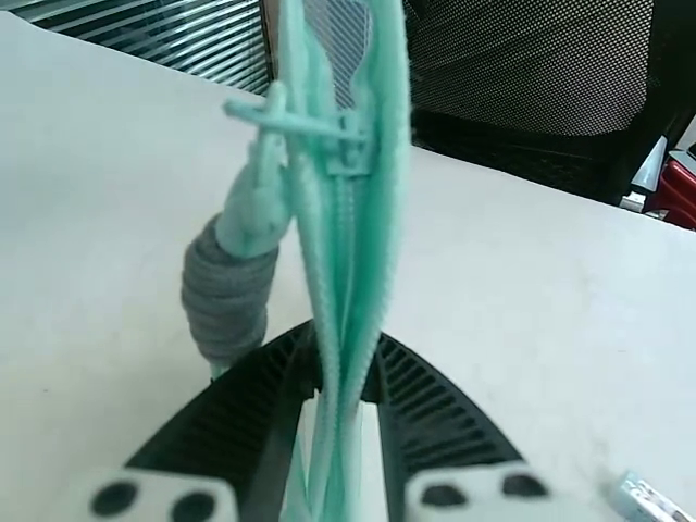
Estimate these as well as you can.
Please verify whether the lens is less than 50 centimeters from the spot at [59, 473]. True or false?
True
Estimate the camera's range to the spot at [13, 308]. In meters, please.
0.290
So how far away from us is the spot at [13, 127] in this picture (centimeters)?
41.2
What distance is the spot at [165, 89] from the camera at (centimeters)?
48.5
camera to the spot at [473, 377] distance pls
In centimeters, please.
29.8
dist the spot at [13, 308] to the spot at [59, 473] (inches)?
4.5
